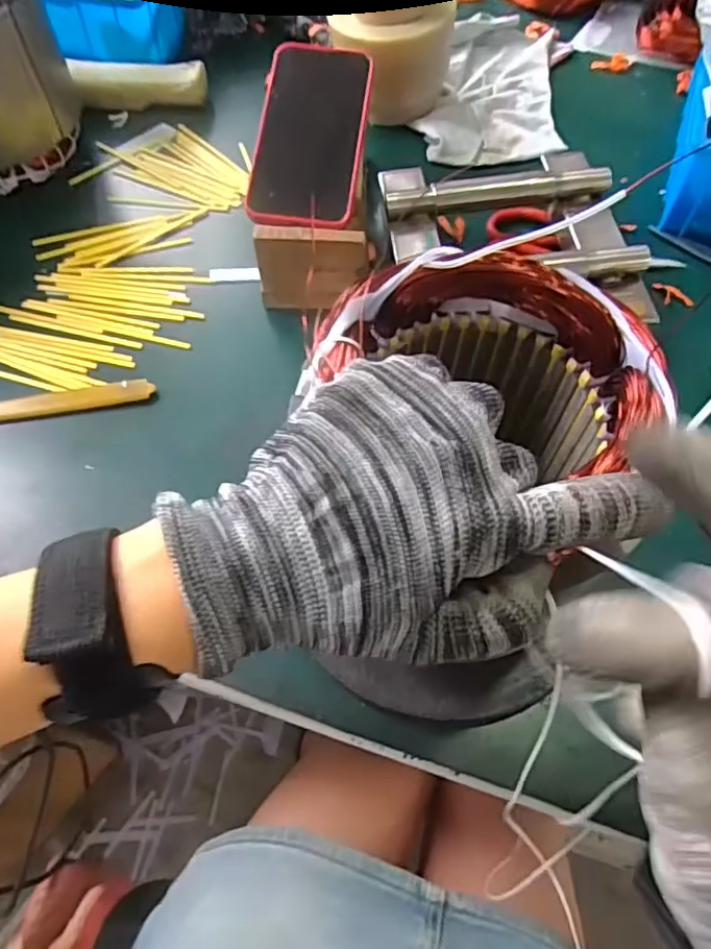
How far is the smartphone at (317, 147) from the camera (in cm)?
47.4
